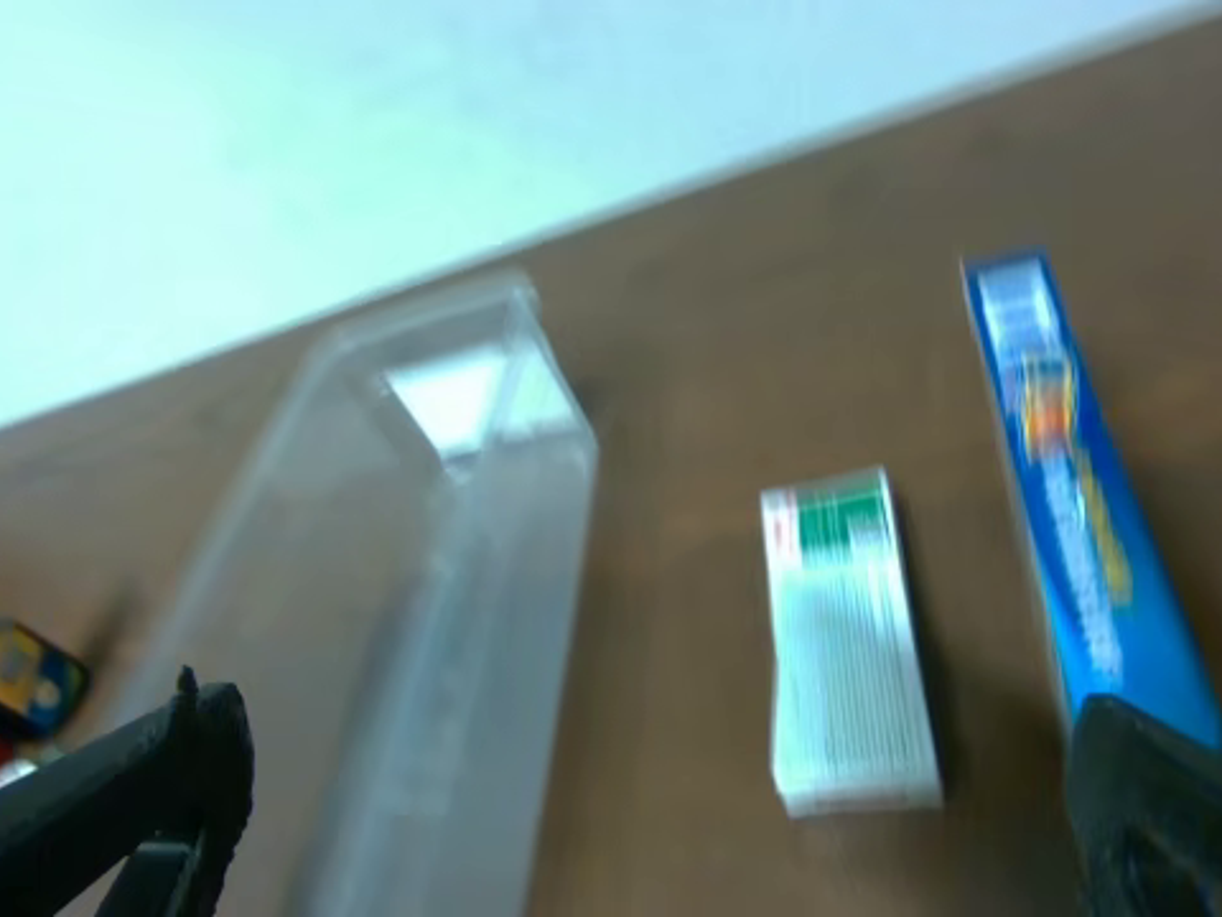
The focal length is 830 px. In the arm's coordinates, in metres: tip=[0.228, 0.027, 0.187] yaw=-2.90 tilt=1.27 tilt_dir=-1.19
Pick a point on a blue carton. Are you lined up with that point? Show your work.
Blue carton: at (1118, 638)
Going straight down, the gripper lands: below the image
Error right in the image ≈ 0.067 m
Error up in the image ≈ 0.061 m
Image right, in the arm's axes = (cos(yaw), sin(yaw)) = (cos(-2.90), sin(-2.90)) = (-0.971, -0.239)
Image up, in the arm's axes = (-sin(yaw), cos(yaw)) = (0.239, -0.971)
Move = error right × image right + error up × image up = 0.067 × (-0.971, -0.239) + 0.061 × (0.239, -0.971) = (-0.050, -0.075) m
Goal = tip + move = (0.228, 0.027) + (-0.050, -0.075) = (0.178, -0.048) m
Length of the move = √((-0.050)² + (-0.075)²) = 0.090 m
Lined up (within 0.02 m)? 0.090 ≥ 0.02, so no
